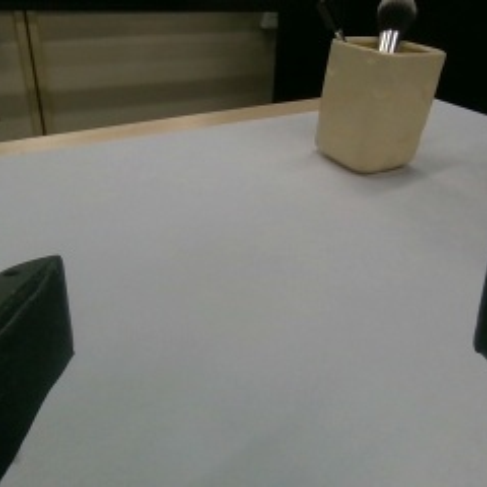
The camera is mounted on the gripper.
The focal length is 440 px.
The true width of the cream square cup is ten centimetres.
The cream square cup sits thirty-seven centimetres from the camera.
